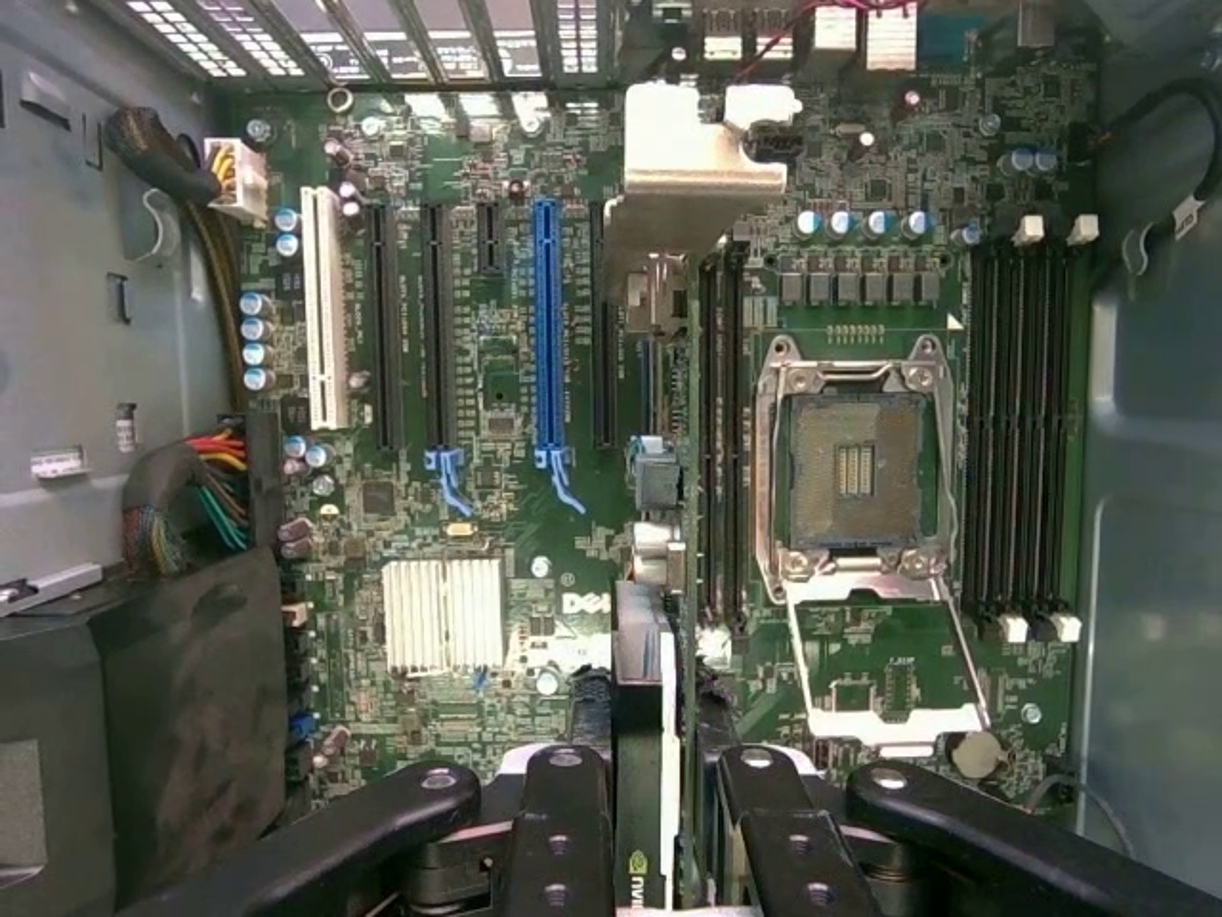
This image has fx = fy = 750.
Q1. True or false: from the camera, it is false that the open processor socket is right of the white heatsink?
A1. False.

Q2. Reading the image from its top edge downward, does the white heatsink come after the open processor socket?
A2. Yes.

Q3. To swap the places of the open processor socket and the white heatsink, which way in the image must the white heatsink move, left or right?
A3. Right.

